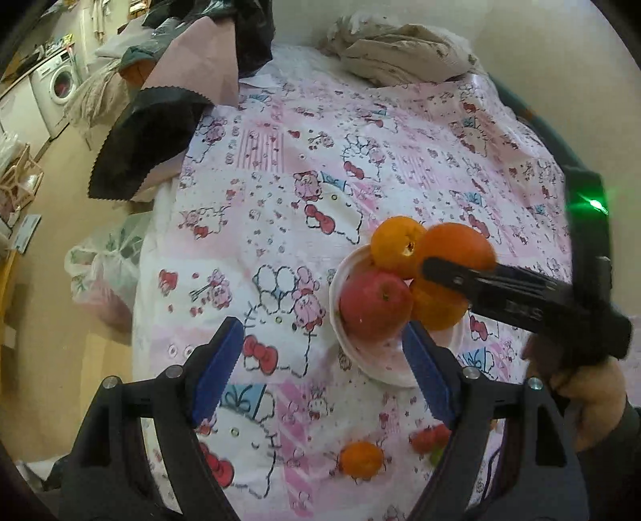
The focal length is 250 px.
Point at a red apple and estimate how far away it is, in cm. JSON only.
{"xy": [375, 304], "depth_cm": 24.6}
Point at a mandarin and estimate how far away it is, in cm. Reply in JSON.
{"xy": [395, 239], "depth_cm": 28.2}
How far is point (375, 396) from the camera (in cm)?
25.0
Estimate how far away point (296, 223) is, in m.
0.35
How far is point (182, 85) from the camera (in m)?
0.26
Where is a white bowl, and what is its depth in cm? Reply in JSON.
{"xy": [383, 362], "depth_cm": 27.1}
